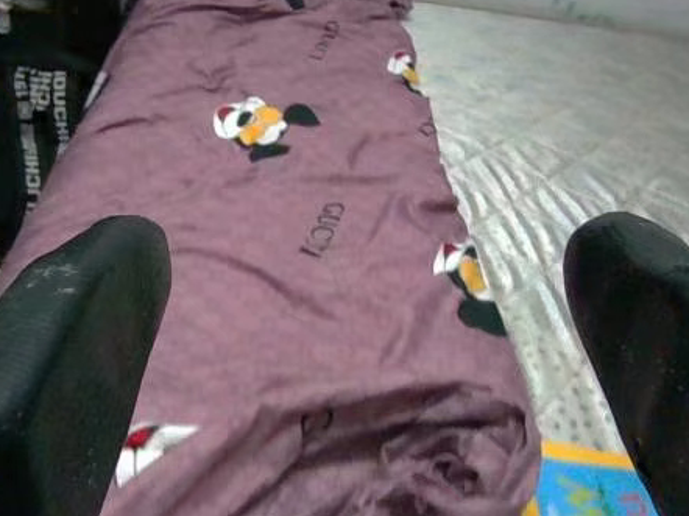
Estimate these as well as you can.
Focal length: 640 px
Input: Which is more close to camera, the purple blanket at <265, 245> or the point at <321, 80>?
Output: purple blanket at <265, 245>
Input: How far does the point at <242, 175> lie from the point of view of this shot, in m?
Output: 0.690
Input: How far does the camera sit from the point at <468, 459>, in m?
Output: 0.378
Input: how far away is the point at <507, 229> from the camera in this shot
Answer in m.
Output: 0.709
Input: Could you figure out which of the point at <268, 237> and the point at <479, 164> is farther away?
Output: point at <479, 164>
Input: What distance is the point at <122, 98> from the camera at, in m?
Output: 0.778
